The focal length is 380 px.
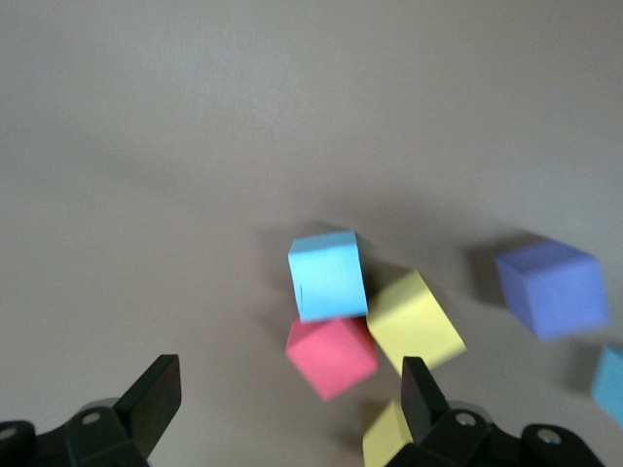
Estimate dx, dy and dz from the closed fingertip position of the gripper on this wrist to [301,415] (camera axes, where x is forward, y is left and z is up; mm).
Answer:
(255, 5, -137)

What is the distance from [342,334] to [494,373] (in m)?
0.19

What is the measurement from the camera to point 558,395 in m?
0.40

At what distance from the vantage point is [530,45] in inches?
12.78

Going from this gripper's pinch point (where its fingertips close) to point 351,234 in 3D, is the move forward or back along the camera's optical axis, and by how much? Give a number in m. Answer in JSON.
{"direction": "forward", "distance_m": 0.193}

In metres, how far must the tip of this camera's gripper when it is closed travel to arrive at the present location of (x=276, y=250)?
0.22

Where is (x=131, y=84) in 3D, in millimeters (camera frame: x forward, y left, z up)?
(349, 170, 143)

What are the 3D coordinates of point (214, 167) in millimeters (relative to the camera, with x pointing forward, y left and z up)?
(363, 96, 67)

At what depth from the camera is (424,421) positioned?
118 millimetres

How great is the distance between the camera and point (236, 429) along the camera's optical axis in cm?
42.8

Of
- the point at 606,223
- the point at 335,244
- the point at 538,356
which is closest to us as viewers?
the point at 335,244

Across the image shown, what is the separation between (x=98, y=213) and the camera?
1.244 feet

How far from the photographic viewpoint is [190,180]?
36.7 centimetres

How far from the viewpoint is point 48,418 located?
0.44 meters

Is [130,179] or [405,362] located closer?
[405,362]

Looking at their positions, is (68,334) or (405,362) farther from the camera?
(68,334)

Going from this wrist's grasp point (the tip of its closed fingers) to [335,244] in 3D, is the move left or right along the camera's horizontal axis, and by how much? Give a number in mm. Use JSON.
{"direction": "right", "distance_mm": 28}

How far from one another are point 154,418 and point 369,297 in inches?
11.02

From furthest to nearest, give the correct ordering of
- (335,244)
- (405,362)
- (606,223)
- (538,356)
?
(538,356)
(606,223)
(335,244)
(405,362)

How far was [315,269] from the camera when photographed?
0.32m

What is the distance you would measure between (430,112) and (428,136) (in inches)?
0.84

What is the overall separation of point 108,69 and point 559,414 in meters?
0.57

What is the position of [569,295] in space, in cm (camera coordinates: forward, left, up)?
(31.3, -21.4, -4.8)

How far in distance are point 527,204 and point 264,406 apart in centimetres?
34.4

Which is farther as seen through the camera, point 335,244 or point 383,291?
point 383,291

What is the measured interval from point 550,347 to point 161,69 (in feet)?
1.55

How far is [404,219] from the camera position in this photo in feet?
1.20
